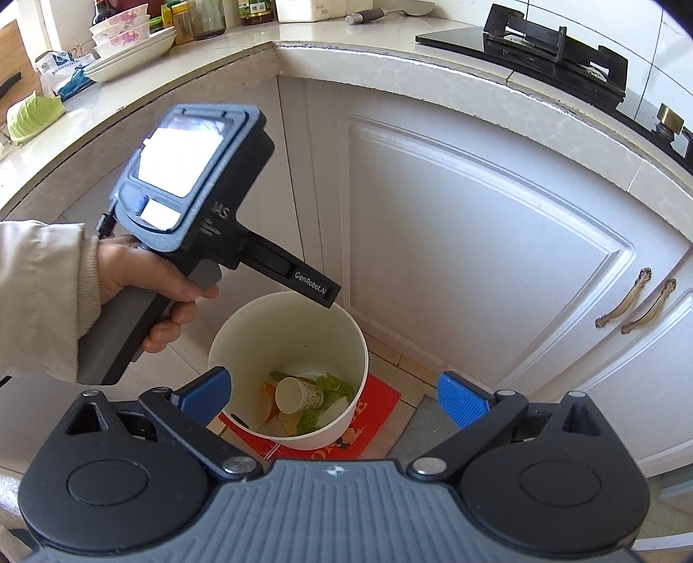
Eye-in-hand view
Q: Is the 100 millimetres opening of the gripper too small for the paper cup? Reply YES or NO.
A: NO.
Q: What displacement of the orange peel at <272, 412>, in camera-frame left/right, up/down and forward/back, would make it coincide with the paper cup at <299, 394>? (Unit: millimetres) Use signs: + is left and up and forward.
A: [-62, 54, -35]
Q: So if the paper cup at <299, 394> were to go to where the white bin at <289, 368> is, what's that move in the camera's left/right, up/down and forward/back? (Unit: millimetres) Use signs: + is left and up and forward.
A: [30, 34, 80]
